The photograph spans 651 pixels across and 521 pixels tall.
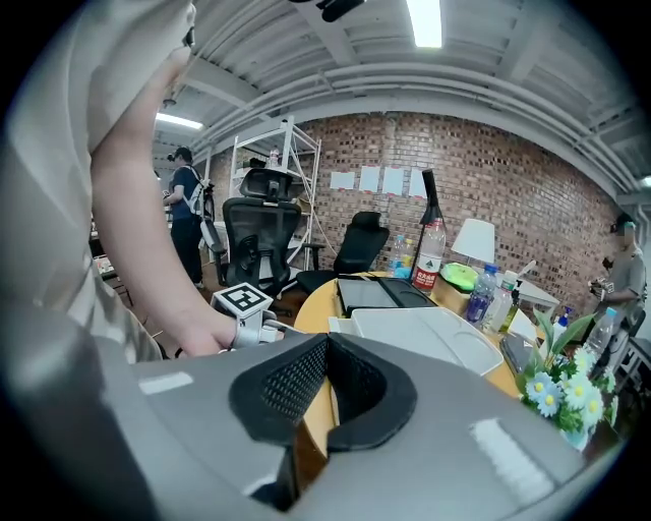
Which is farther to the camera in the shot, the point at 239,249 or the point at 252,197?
the point at 239,249

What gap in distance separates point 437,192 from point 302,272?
1537 millimetres

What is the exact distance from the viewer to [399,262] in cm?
68.1

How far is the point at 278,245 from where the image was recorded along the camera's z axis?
1046 mm

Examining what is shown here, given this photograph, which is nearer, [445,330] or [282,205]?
[445,330]

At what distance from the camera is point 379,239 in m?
1.25

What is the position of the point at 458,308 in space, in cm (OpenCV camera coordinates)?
(44.9, 16.9, 41.9)

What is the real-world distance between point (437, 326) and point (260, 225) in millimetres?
955

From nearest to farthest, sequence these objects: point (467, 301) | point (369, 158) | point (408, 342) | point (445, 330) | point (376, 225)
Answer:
1. point (408, 342)
2. point (445, 330)
3. point (467, 301)
4. point (376, 225)
5. point (369, 158)

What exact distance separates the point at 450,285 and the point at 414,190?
4.059ft

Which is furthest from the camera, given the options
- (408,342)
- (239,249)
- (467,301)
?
(239,249)

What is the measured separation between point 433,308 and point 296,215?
94.0 centimetres

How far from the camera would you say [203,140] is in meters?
2.08

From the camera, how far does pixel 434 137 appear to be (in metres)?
1.10

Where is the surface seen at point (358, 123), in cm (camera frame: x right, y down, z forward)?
(35.8, -154.5, 139.1)

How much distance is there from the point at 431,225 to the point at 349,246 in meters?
0.97

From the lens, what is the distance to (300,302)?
5.531 feet

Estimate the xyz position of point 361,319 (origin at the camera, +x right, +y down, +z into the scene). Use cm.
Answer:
(6.6, 11.3, 27.8)

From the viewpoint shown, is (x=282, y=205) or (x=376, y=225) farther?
(x=376, y=225)

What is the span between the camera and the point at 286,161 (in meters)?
1.25

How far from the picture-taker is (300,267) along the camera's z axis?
210.7cm

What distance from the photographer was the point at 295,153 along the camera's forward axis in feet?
4.95

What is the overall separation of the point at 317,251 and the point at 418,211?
3.573 feet
